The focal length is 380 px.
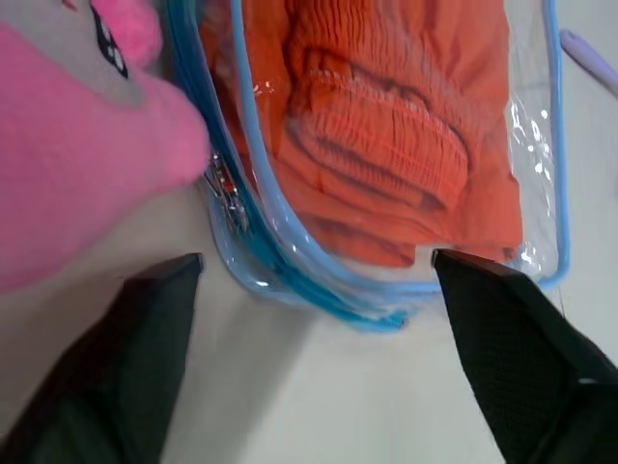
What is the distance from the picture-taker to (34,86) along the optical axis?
5.5 cm

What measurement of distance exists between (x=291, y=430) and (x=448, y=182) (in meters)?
0.107

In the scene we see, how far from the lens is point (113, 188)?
0.067 meters

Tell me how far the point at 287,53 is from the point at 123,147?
0.211 feet

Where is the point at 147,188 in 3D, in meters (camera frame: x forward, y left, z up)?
(0.077, 0.032, 0.009)

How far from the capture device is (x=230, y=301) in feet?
0.401

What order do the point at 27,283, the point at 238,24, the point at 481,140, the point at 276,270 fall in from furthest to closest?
the point at 481,140 > the point at 276,270 > the point at 238,24 > the point at 27,283

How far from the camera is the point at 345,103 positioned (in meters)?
0.116

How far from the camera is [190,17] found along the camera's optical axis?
0.355 ft

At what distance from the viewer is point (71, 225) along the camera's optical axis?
0.200 feet

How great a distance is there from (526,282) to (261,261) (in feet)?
0.264

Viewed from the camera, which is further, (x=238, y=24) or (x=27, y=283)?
(x=238, y=24)

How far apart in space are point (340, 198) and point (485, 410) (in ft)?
0.251

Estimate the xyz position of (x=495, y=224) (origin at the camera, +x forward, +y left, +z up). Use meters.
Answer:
(0.173, -0.088, 0.003)

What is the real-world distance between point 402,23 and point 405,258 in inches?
3.39

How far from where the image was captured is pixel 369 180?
0.132 m

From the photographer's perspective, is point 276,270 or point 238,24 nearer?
point 238,24

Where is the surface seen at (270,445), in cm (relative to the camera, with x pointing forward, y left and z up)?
(12.0, 1.1, -6.7)

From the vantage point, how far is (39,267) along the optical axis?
0.061 m

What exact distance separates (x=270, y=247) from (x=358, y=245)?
0.038 meters

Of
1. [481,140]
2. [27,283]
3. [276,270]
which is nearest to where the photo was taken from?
[27,283]

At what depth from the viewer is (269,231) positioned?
118 millimetres

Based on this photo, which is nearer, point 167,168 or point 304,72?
point 167,168
